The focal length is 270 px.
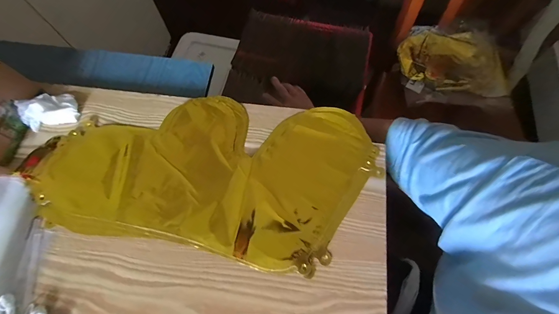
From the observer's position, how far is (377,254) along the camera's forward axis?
12.58 inches

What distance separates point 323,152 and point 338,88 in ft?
1.918

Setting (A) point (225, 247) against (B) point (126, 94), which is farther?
(B) point (126, 94)

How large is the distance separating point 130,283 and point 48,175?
0.181 metres

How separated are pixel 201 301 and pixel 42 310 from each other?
178 millimetres

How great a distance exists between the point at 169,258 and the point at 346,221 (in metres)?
0.220

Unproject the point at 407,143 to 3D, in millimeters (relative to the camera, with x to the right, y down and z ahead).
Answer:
(177, -19, 371)

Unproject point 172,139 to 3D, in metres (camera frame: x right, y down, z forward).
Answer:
(-0.148, -0.025, 0.372)

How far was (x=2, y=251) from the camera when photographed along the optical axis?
12.62 inches

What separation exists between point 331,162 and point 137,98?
30.1cm

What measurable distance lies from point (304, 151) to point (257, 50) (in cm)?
60.8

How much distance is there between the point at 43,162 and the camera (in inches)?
14.13

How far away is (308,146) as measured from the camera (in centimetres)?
36.1

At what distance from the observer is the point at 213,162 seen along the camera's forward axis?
357 mm

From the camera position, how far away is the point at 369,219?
334 millimetres

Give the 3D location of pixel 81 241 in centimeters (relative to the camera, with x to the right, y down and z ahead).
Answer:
(-24.5, 10.4, 33.1)

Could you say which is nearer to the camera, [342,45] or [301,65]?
[342,45]

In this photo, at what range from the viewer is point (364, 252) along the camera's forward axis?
0.321m

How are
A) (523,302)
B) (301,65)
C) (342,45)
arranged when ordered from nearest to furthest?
1. (523,302)
2. (342,45)
3. (301,65)

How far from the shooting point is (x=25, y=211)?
336 millimetres

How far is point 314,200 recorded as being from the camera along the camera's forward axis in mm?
339

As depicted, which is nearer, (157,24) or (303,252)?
(303,252)

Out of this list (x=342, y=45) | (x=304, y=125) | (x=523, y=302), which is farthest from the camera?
(x=342, y=45)
